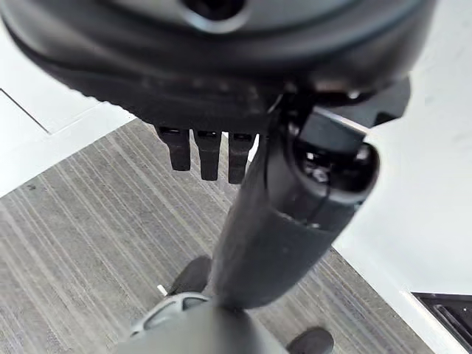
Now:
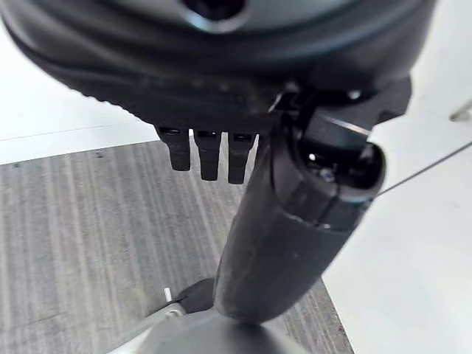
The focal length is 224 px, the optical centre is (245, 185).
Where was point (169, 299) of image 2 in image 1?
[165, 294]
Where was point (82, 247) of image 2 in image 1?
[56, 284]
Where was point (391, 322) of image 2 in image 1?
[366, 226]
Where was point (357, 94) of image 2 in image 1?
on the gripper
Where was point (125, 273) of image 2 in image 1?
[112, 289]
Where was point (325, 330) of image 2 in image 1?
hidden
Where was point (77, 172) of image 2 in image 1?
[17, 215]
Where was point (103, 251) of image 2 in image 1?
[80, 279]
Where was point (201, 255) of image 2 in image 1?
[180, 242]
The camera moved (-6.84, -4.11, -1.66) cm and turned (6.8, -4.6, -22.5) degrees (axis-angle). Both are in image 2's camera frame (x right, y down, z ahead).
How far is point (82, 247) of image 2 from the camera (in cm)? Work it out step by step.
Match in image 1: (56, 284)
Lens distortion: small
Without the rotation = (56, 284) rotated by (-6.8, 4.6, 22.5) degrees = (51, 232)
Parallax in x = 51 - 82 = -31 px
Pixels from centre = 51 - 245 = -194 px
Depth = (focal length * move right - pixels from centre * move ahead) / parallax = (224 * (-6.84) - (-194) * (-1.66)) / (-31) = (-1532.16 - 322.04) / (-31) = -1854.2 / (-31) = 59.8 cm
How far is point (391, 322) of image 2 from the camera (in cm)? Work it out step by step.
Match in image 1: (366, 226)
Lens distortion: small
Without the rotation = (366, 226) rotated by (-6.8, 4.6, 22.5) degrees = (363, 308)
Parallax in x = 363 - 391 = -28 px
Pixels from centre = 363 - 245 = 118 px
Depth = (focal length * move right - pixels from centre * move ahead) / parallax = (224 * (-6.84) - 118 * (-1.66)) / (-28) = (-1532.16 - (-195.88)) / (-28) = -1336.28 / (-28) = 47.7 cm
